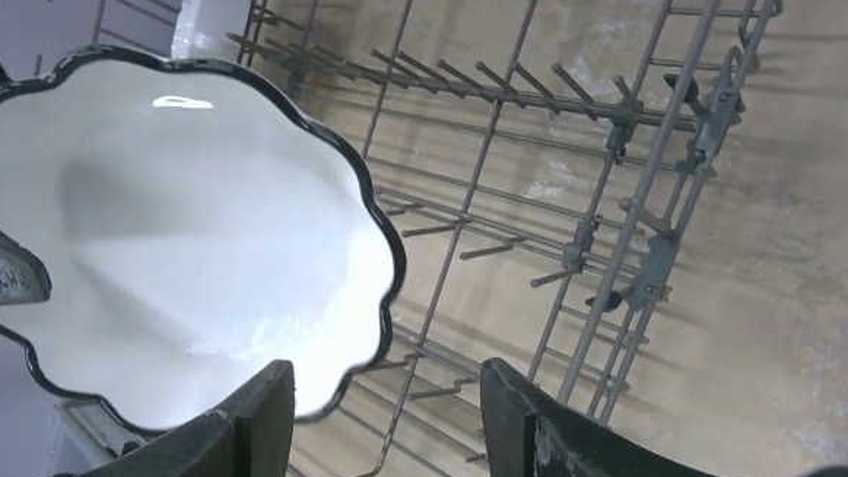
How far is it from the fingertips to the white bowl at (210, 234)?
92 mm

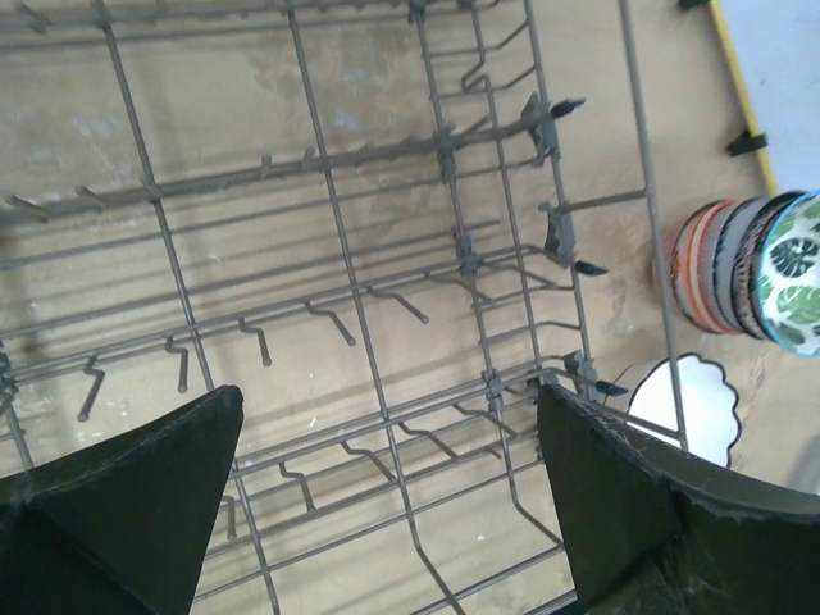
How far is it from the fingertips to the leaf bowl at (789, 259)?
415 mm

